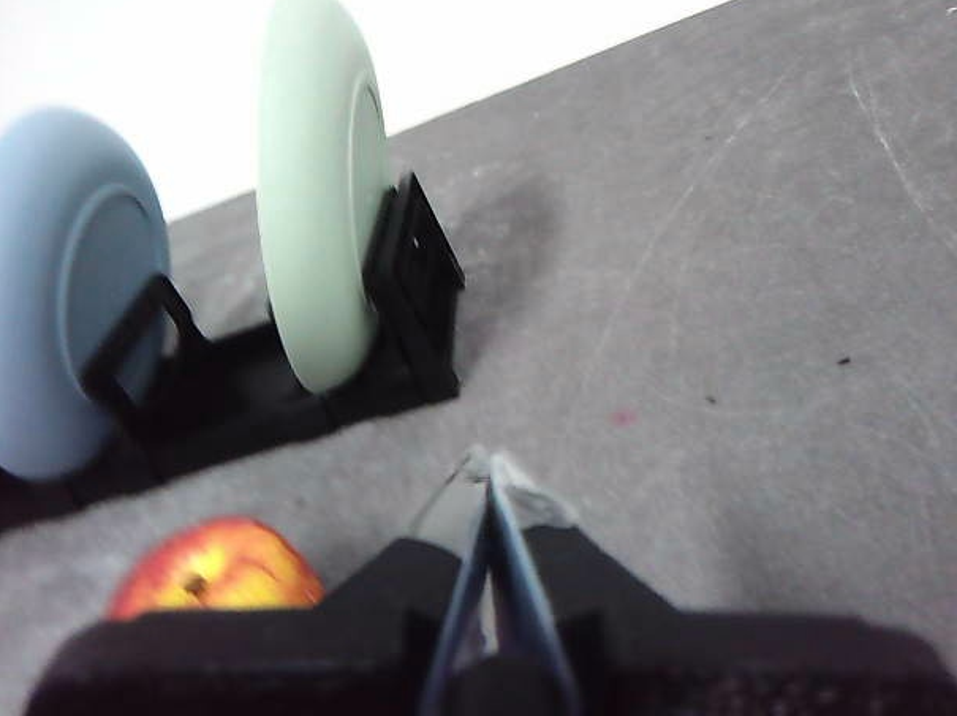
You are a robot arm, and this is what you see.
<question>How far must the arm move sideways so the gripper is aligned with the apple?</question>
<answer>Left: 8.7 cm</answer>
<question>How far forward until the jaws are level with the apple?</question>
<answer>8.0 cm</answer>
<question>Looking at this wrist-camera photo, should the end effector go up or down to be pointed right at the apple?</question>
<answer>Down</answer>
